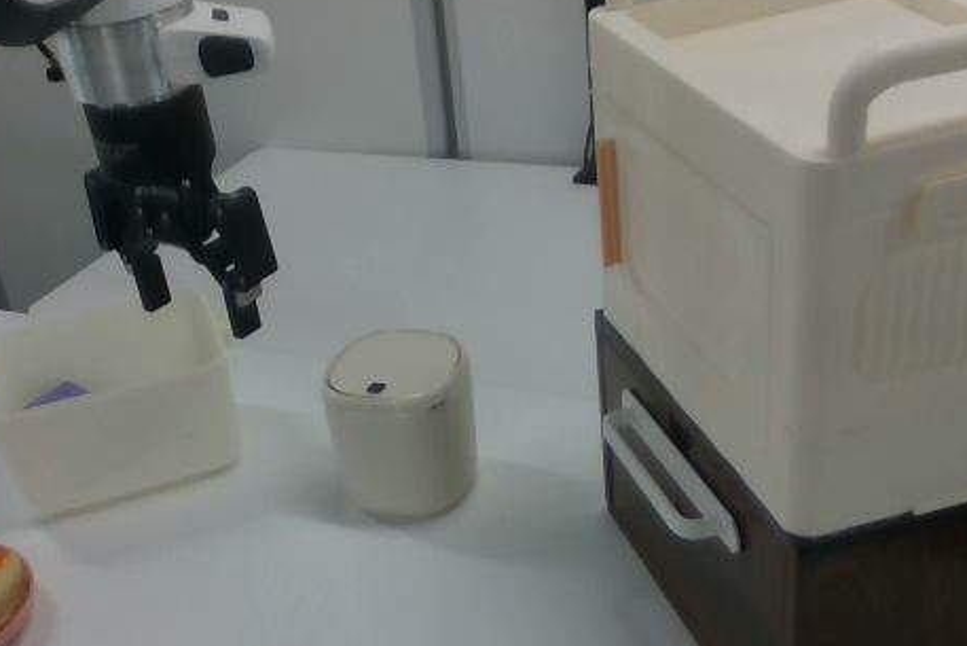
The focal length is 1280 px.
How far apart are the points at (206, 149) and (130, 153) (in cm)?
4.9
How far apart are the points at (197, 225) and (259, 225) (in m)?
0.04
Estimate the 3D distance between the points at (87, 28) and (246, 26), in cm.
9.3
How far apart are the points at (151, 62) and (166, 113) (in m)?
0.03
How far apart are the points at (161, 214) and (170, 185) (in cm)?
2.1
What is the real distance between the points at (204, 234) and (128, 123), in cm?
9.0
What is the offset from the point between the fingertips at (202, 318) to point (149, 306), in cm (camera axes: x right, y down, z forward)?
-4.0, -1.1, 1.6
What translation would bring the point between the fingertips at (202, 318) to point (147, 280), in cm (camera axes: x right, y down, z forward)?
-4.0, -2.8, 0.9
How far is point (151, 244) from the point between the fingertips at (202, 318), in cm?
6.4
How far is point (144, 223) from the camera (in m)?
0.86
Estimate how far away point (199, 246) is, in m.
0.83
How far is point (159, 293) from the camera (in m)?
0.92
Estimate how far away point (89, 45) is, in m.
0.75
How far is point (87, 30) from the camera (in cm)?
74.7
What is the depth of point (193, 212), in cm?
82.4
